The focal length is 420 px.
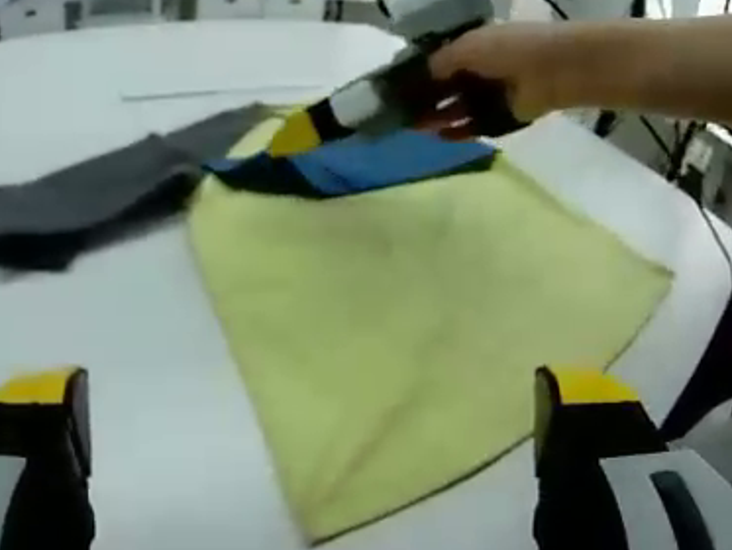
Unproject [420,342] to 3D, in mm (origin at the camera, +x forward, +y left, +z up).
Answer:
(236, -32, -39)

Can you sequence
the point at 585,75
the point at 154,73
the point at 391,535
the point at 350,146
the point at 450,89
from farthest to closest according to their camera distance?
the point at 154,73, the point at 350,146, the point at 450,89, the point at 585,75, the point at 391,535

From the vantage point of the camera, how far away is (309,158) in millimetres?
364

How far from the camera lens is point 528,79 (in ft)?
0.692

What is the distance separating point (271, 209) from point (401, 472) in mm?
211

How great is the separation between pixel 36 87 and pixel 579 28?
0.668m

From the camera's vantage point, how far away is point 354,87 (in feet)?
0.795

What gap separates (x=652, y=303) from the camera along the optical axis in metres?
0.299

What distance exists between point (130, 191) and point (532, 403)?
1.026 ft

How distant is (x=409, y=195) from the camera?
1.172 feet

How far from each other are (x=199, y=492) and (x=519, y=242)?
291mm

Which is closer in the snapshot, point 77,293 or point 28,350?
point 28,350

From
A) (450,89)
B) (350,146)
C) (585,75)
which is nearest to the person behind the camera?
(585,75)

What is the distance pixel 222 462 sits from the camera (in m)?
0.162

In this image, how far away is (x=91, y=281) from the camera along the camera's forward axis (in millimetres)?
217

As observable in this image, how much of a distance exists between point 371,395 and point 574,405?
12.9 centimetres

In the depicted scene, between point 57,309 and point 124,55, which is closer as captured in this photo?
point 57,309

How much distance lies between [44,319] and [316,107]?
22.2cm

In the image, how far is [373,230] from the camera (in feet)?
1.015

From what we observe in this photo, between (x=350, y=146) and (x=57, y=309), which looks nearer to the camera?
(x=57, y=309)

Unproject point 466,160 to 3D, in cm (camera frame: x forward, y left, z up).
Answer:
(41.2, -10.6, 11.5)

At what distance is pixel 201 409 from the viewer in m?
0.179

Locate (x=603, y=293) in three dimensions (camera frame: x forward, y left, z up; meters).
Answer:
(0.298, -0.192, -0.023)
